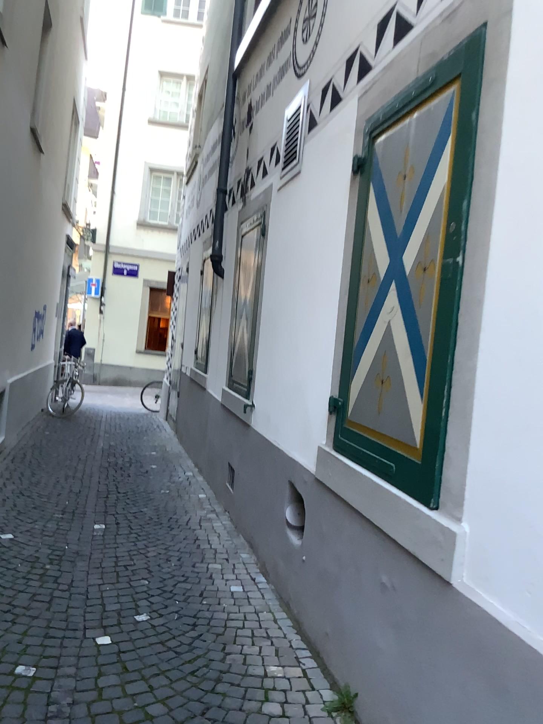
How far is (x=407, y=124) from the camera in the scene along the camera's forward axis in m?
2.33

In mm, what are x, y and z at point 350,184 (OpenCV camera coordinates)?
(367, -779, 2752)

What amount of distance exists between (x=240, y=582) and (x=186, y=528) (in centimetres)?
101

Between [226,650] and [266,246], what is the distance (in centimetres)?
275

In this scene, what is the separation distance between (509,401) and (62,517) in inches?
143

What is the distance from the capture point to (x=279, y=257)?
4059 millimetres

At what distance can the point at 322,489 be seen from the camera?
2881mm

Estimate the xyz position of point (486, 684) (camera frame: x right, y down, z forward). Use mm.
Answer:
(551, 843, 1534)

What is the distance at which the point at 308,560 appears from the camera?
2.99 meters

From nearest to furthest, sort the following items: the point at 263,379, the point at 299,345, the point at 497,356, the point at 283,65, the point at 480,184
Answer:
the point at 497,356, the point at 480,184, the point at 299,345, the point at 263,379, the point at 283,65

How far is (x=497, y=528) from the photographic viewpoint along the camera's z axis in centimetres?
159

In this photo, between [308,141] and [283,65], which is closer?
[308,141]

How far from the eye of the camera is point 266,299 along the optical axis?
169 inches

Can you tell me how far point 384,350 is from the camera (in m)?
2.37

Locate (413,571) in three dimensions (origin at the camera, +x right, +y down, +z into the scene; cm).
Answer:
(47, 72, 198)

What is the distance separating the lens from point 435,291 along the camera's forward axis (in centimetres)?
198

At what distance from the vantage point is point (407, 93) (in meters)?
2.33

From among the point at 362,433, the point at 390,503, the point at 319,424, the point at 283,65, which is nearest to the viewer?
the point at 390,503

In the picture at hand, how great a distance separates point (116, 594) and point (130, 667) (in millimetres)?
744

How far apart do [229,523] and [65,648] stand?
84.0 inches

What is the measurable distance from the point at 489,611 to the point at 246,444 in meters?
2.99

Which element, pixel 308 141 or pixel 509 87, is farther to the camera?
pixel 308 141
